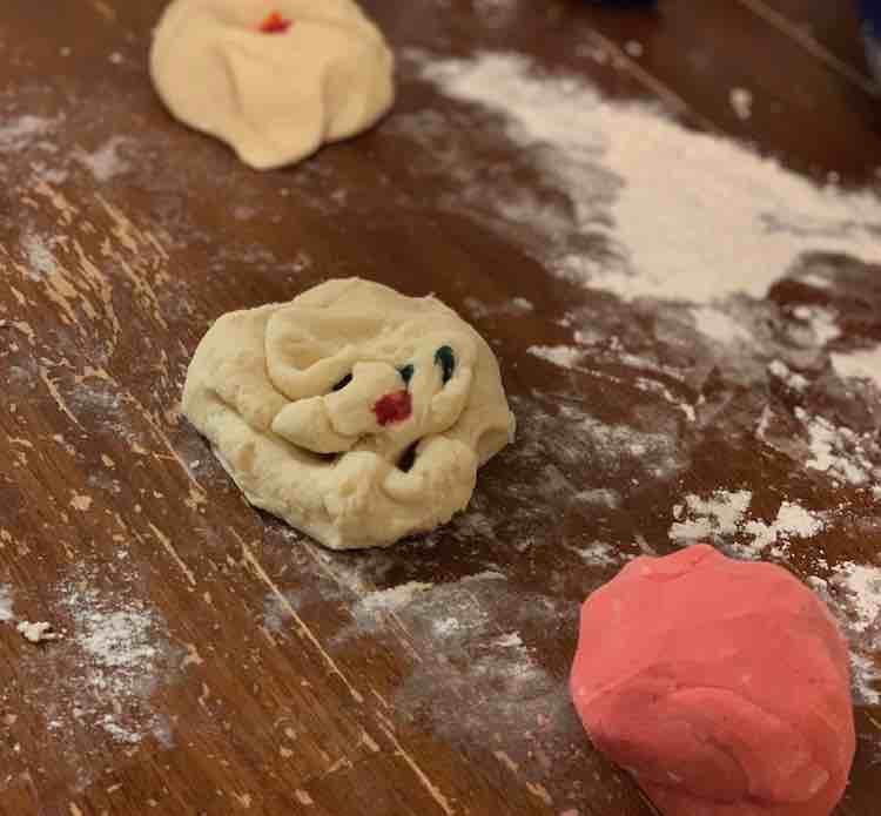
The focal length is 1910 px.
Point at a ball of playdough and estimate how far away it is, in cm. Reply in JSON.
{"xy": [350, 410], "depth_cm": 49.9}
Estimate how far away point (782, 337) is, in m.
0.588
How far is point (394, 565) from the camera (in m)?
0.504
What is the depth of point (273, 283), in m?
0.574
